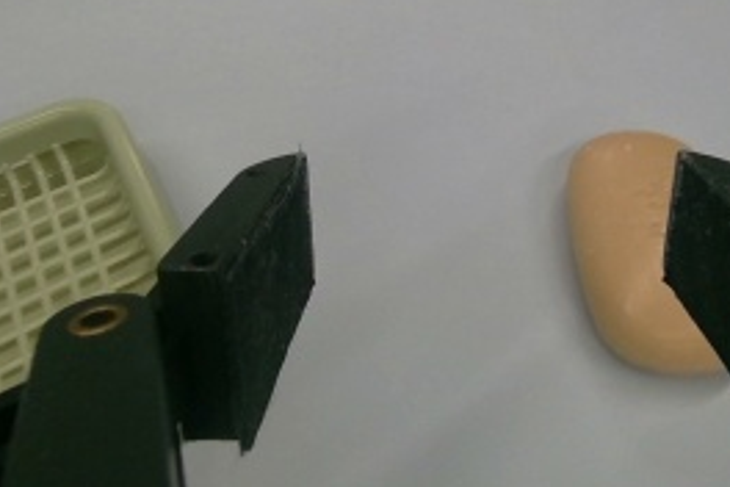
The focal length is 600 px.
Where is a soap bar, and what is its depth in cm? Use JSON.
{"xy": [626, 164], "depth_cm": 21.0}
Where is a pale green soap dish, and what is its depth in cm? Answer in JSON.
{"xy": [15, 222], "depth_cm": 20.5}
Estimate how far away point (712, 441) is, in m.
0.174
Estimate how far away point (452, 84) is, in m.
0.268
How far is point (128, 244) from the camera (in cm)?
19.8
